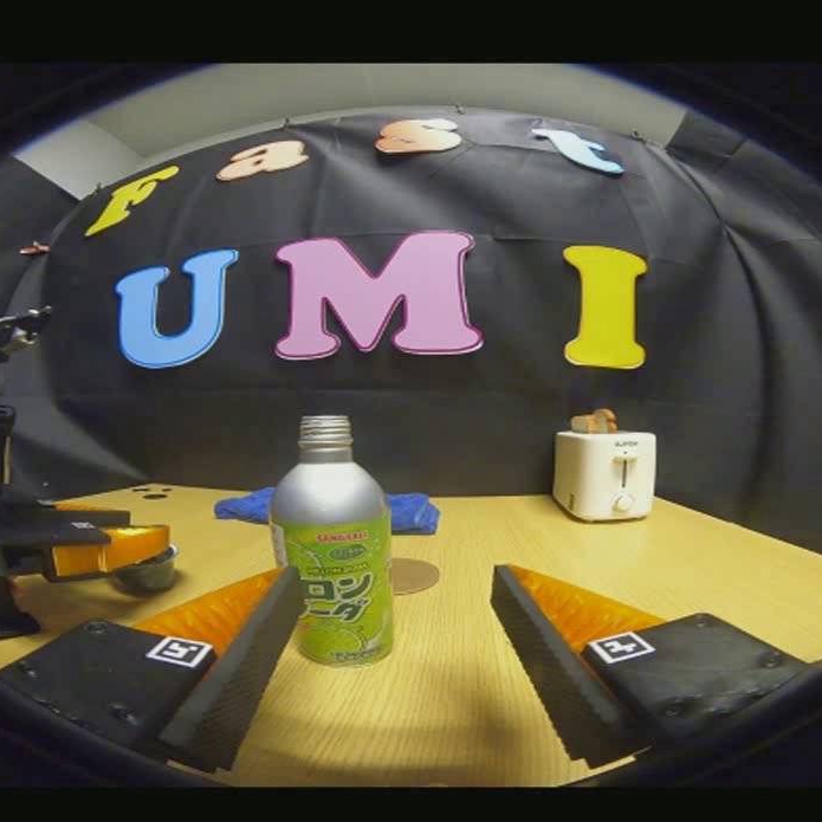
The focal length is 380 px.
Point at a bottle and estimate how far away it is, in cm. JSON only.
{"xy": [330, 518], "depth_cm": 17.4}
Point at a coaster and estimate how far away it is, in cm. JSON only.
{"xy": [415, 575], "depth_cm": 35.8}
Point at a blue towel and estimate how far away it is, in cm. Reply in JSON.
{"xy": [415, 512], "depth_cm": 53.9}
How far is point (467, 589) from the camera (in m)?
0.322
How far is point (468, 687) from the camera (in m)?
0.176
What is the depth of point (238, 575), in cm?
34.4
